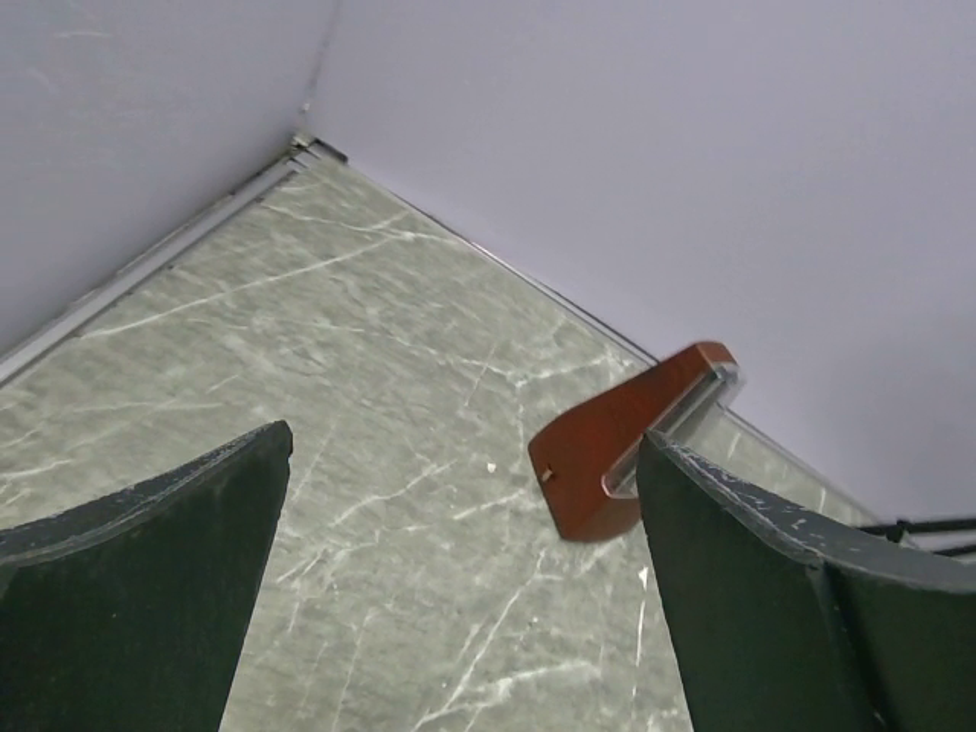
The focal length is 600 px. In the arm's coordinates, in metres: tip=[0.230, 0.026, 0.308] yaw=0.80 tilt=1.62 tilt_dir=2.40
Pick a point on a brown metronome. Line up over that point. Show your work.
Brown metronome: pixel (584, 453)
Where the gripper would land: (220, 704)
Gap right in the picture ≈ 0.229 m
Gap up in the picture ≈ 0.213 m
Picture right, in the arm's axes = (cos(yaw), sin(yaw)) = (cos(0.80), sin(0.80)) = (0.697, 0.717)
Picture up, in the arm's axes = (-sin(yaw), cos(yaw)) = (-0.717, 0.697)
Move = gap right · picture right + gap up · picture up = 0.229 · (0.697, 0.717) + 0.213 · (-0.717, 0.697) = (0.007, 0.313) m
Target = tip + move = (0.230, 0.026) + (0.007, 0.313) = (0.237, 0.339) m
Length of the move = √(0.007² + 0.313²) = 0.313 m
Lined up before moving (within 0.02 m)? 0.313 ≥ 0.02, so no
